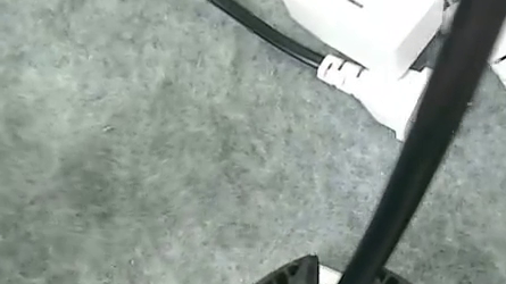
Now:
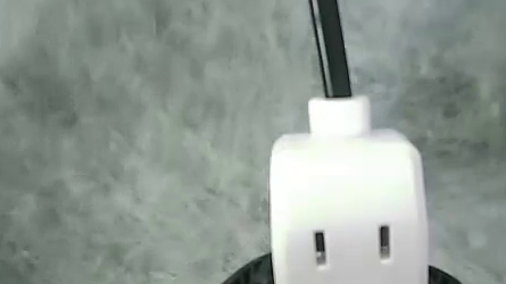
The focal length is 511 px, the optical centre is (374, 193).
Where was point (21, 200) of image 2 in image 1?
[25, 282]
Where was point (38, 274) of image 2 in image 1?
out of view
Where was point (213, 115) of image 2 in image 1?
[245, 240]
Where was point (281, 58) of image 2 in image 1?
[322, 203]
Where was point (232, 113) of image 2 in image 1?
[264, 241]
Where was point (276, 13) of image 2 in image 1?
[328, 165]
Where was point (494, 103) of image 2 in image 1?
[504, 283]
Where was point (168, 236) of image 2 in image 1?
out of view
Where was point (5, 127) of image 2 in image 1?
[39, 209]
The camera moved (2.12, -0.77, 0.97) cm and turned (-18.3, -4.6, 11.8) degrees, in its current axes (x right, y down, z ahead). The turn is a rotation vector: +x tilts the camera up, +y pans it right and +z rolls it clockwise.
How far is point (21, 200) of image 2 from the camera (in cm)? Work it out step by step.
In image 1: (25, 282)
Lens distortion: small
Corrected for the turn = (25, 282) rotated by (18.3, 4.6, -11.8) degrees = (97, 179)
Disparity in x = 97 - 21 = 76 px
Pixels from centre = 97 - 374 = -277 px
Depth = (focal length * move right - pixels from centre * move ahead) / disparity = (511 * 2.12 - (-277) * 0.97) / 76 = (1083.32 - (-268.69)) / 76 = 1352.01 / 76 = 17.8 cm
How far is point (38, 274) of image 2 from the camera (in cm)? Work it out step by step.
In image 1: out of view, so can't triangulate
Estimated depth: about 18.4 cm
